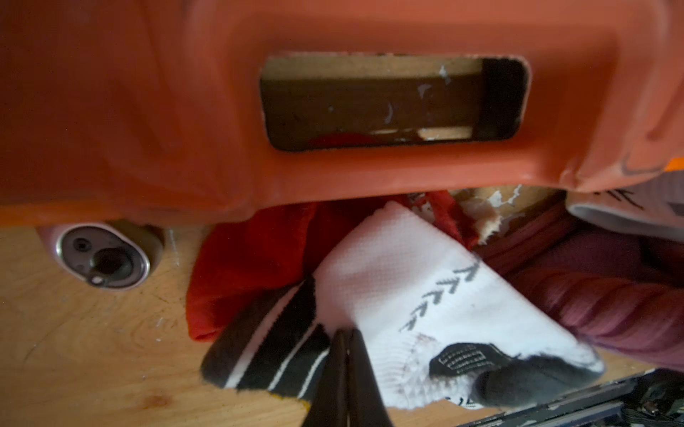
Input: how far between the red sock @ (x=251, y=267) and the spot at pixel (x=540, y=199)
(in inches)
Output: 6.2 inches
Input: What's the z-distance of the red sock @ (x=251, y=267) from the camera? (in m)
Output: 0.093 meters
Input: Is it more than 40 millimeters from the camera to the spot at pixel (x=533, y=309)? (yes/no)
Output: yes
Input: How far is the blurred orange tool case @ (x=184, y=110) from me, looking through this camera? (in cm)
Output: 4.5 centimeters
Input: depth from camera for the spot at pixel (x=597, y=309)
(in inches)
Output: 4.1 inches
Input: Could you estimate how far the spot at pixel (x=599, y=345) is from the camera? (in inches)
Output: 4.4 inches
